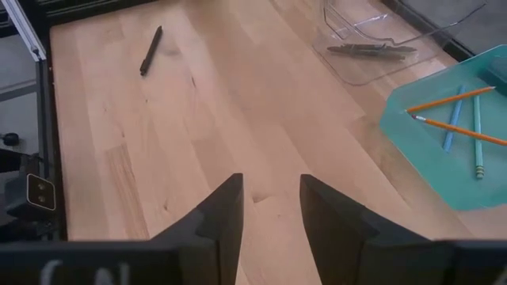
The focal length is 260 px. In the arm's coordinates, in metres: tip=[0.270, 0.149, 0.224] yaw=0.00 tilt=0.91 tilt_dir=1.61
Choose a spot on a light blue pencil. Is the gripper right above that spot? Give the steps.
Light blue pencil: pixel (447, 142)
Going straight down, the gripper lands at: (274, 259)
Gap right in the image ≈ 0.276 m
Gap up in the image ≈ 0.164 m
Image right, in the arm's axes = (cos(yaw), sin(yaw)) = (cos(0.00), sin(0.00)) = (1.000, 0.000)
Image up, in the arm's axes = (-sin(yaw), cos(yaw)) = (0.000, 1.000)
Move = gap right * image right + gap up * image up = 0.276 * (1.000, 0.000) + 0.164 * (0.000, 1.000) = (0.276, 0.164) m
Goal = tip + move = (0.270, 0.149) + (0.276, 0.164) = (0.546, 0.313) m
Distance to move = sqrt(0.276^2 + 0.164^2) = 0.321 m
Lined up (within 0.02 m)? 0.321 >= 0.02, so no
